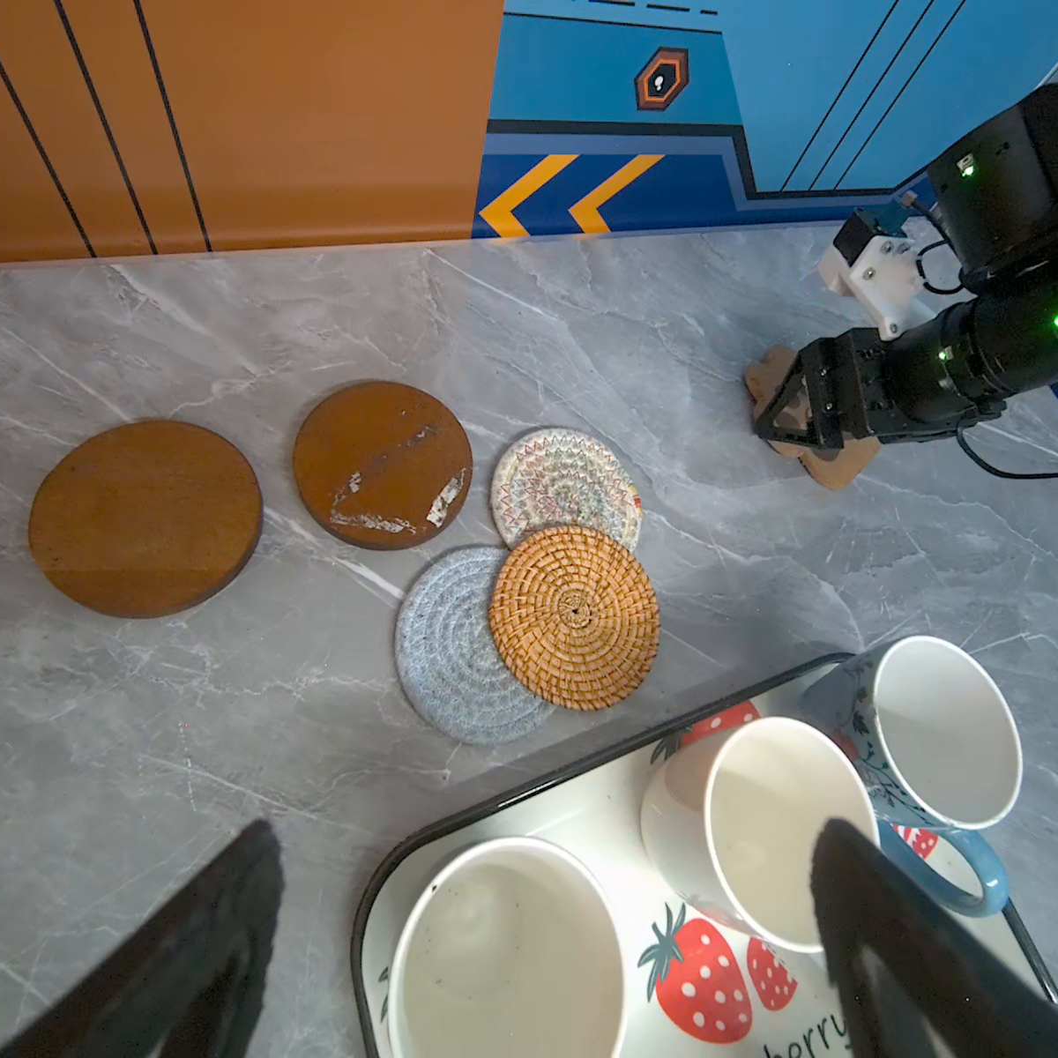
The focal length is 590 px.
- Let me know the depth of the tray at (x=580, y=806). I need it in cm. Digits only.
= 32.6
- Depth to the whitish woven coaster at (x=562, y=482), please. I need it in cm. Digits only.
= 40.9
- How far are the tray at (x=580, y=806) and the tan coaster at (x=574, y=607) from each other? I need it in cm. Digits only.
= 10.5
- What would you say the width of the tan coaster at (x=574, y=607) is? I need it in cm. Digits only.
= 10.6
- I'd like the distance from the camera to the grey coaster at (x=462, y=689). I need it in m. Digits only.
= 0.336
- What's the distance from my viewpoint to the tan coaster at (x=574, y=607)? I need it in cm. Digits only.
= 36.7
